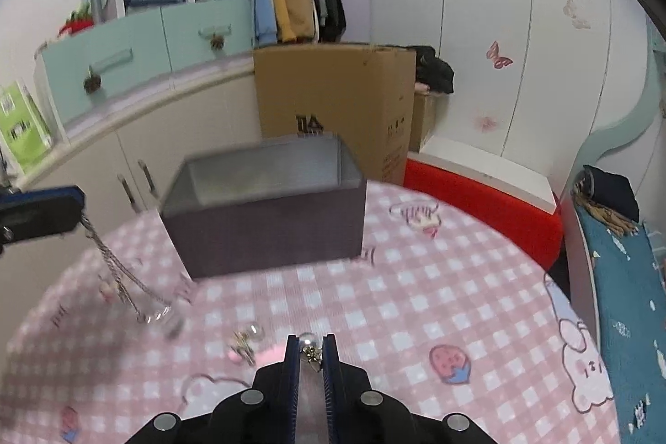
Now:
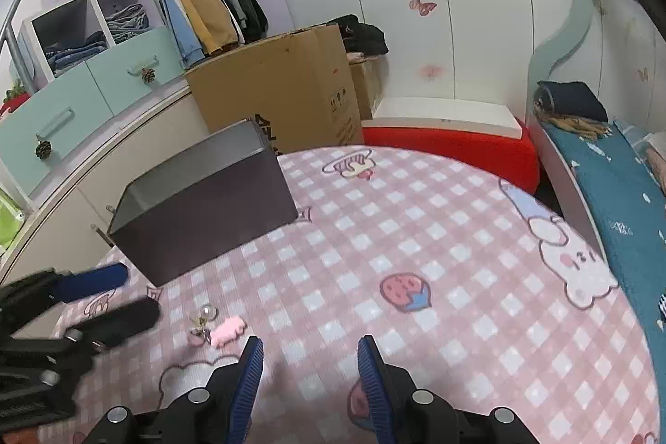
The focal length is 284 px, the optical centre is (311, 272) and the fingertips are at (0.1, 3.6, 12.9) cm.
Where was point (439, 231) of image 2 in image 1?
[487, 312]
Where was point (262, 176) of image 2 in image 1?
[341, 206]
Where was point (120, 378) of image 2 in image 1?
[133, 369]
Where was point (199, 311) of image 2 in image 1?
[241, 325]
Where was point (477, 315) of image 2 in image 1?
[502, 400]
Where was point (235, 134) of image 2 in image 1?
[318, 149]
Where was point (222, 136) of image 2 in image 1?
[303, 147]
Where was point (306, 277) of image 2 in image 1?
[362, 323]
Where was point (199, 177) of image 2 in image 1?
[275, 189]
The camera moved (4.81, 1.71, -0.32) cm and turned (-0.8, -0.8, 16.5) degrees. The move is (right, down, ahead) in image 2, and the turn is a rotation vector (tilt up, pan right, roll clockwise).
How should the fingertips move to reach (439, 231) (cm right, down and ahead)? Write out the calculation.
Same point in image 1: (487, 312)
Lens distortion: too large to triangulate
Depth by eye ≈ 18.2 cm
Right of the camera ≈ 8.9 cm
Down from the camera ≈ -2.8 cm
From the fingertips = (right, down, depth) - fingertips = (8.9, -2.8, 18.2) - (0.1, 3.6, 12.9) = (8.8, -6.4, 5.3) cm
Would the fingertips close on that exact spot? no
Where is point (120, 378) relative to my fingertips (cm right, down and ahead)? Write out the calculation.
Same point in image 1: (133, 369)
Lens distortion: too large to triangulate
Depth by eye ≈ 17.3 cm
Right of the camera ≈ -14.9 cm
Down from the camera ≈ 8.3 cm
From the fingertips = (right, down, depth) - fingertips = (-14.9, 8.3, 17.3) - (0.1, 3.6, 12.9) = (-15.0, 4.7, 4.4) cm
Would the fingertips close on that exact spot? no
